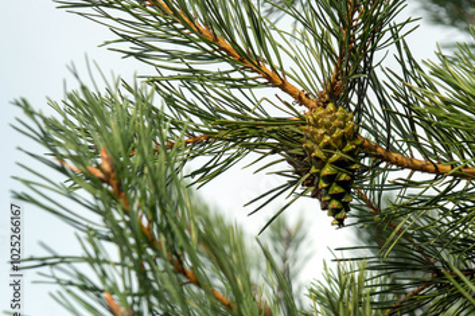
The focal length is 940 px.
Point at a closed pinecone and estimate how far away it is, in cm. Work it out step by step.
Pixel: (333, 158)
Edge pixels: (329, 104), (339, 226)
Span in the image = sqrt((339 - 329)^2 + (226 - 104)^2) = 122 px
True span: about 4.8 cm
Distance from the camera = focal length * true span / span in the image = 940 * 4.8 / 122 = 37.0 cm
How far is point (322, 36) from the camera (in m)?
0.392
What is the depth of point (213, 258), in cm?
31.0
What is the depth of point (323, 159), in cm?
36.7
